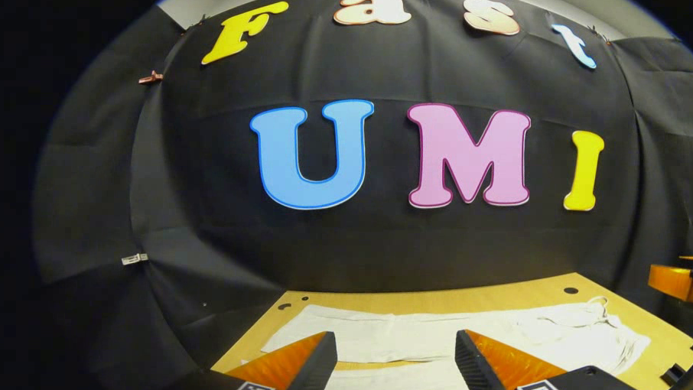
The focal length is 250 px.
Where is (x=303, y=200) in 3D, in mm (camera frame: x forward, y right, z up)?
(639, -114, -15)

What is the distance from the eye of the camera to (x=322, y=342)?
122 mm

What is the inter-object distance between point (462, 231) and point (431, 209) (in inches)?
4.38

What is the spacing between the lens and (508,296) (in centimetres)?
54.9

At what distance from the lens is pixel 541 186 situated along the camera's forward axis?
0.522 metres

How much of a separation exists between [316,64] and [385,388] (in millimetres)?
851

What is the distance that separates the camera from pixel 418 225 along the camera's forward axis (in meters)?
0.609

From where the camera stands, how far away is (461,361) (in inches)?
3.98

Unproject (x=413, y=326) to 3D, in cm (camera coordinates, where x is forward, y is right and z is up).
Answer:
(49.9, 15.2, -36.1)

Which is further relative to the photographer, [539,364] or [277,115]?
[277,115]

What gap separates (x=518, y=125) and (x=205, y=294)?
1156mm

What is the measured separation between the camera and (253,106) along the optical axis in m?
0.632

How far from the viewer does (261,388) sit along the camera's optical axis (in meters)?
0.064

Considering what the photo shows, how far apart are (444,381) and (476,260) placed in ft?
1.364

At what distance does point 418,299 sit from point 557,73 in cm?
94.7

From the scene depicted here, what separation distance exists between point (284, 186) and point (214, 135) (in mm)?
313

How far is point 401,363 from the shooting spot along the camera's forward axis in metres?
0.360

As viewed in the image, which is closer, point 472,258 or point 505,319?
point 505,319

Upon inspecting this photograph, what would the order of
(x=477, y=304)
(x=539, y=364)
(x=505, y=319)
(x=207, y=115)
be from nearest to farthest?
(x=539, y=364) → (x=505, y=319) → (x=477, y=304) → (x=207, y=115)

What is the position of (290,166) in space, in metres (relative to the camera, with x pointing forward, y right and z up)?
(0.633, -0.150, 0.087)

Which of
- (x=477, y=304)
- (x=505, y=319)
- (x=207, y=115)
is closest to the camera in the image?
(x=505, y=319)

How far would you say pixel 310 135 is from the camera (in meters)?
0.617
